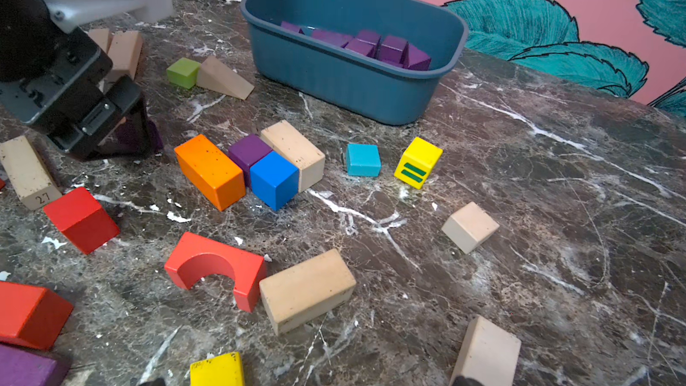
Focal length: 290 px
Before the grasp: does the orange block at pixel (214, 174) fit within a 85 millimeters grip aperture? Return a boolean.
True
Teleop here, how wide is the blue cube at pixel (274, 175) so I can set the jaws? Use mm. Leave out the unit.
43
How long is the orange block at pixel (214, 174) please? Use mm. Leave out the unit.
66
